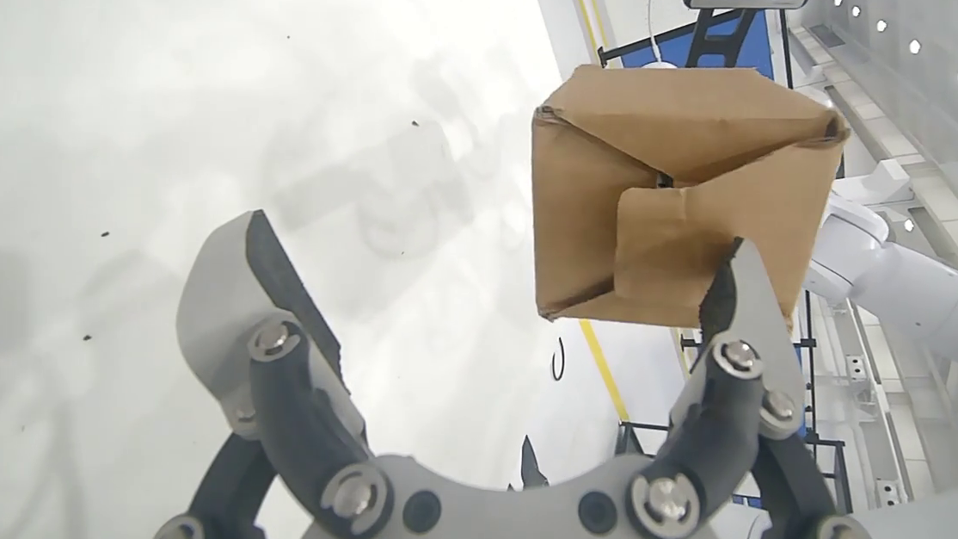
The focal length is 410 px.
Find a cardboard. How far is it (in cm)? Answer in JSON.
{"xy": [626, 244], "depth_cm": 12.8}
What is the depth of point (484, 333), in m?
0.39
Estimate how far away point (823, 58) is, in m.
5.64
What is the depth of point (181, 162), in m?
0.18
